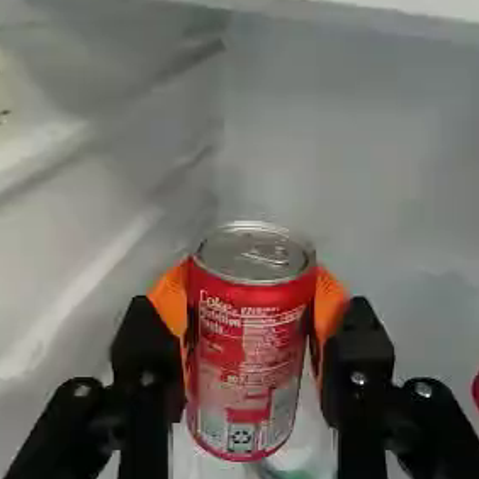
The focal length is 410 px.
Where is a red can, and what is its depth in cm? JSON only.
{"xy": [248, 343], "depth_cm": 17.0}
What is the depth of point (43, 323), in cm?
18.4
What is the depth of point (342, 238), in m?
0.429
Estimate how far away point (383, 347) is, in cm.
13.2
